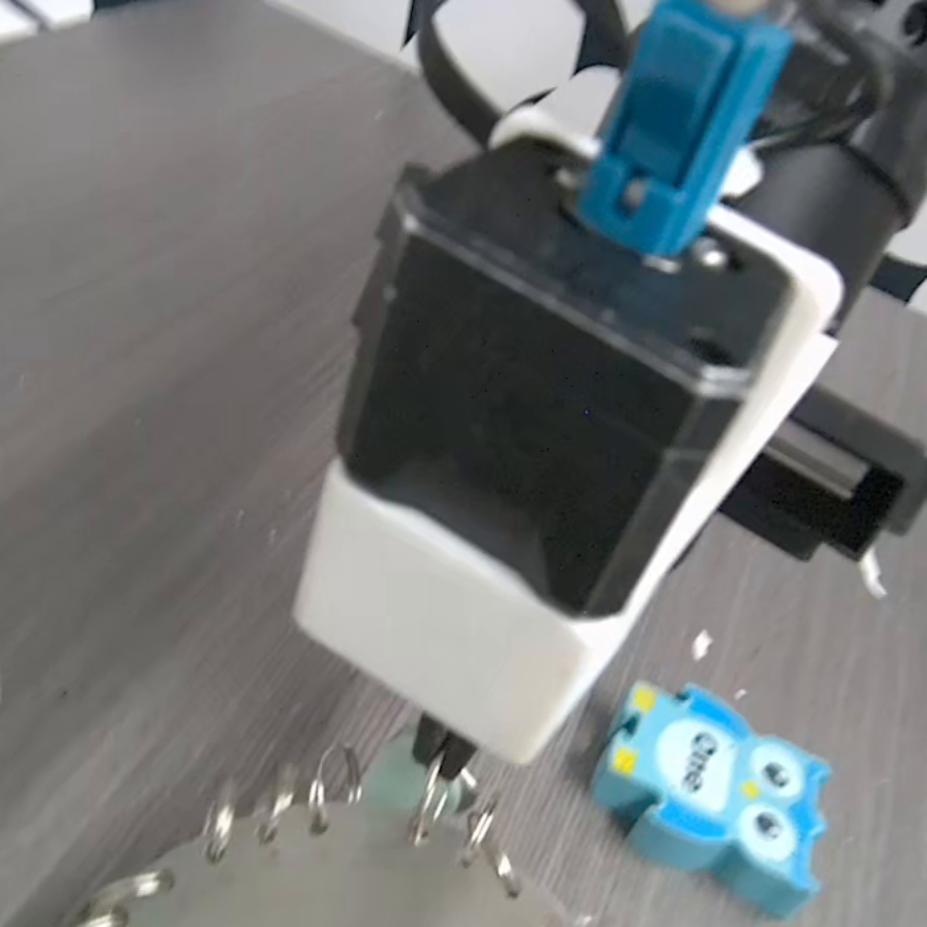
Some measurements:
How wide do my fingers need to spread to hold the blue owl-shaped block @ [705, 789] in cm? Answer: Roughly 6.8 centimetres.
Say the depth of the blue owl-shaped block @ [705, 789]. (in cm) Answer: Roughly 27.1 centimetres.
